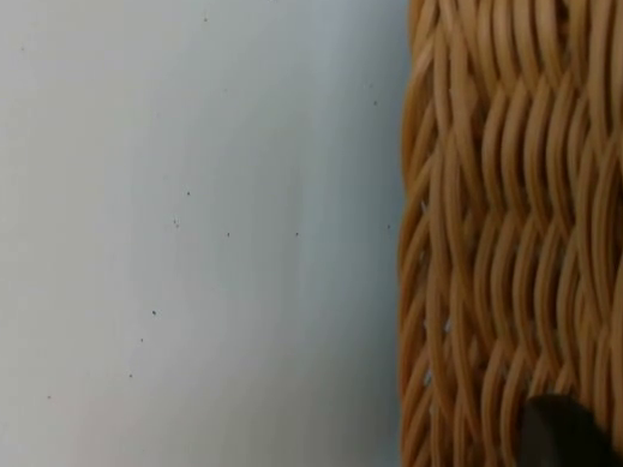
In this picture, how far from the camera is the point at 616,5?
1: 23.1 centimeters
2: 10.7 centimeters
Answer: 2
Looking at this photo, what's the depth of the point at 205,143?
1: 77.7 centimeters
2: 21.4 centimeters
3: 40.8 centimeters
Answer: 2
dist the point at 616,5 to the point at 16,58?
1: 6.6 centimeters
2: 13.0 centimeters
3: 18.2 centimeters
4: 9.2 centimeters
Answer: 2
Where along the depth axis is the point at 42,280, counting from the camera?
1: 12.2 centimeters
2: 18.4 centimeters
Answer: 2
